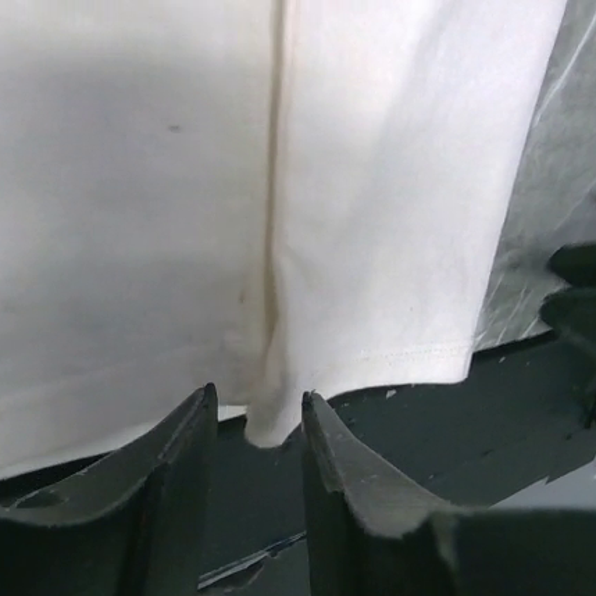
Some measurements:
In this wrist-cam shot, is the white cloth seen at (67, 177) on the left or the right side of the fingers?
Answer: left
Say the depth of the white cloth seen at (67, 177). Use mm.
Answer: 129
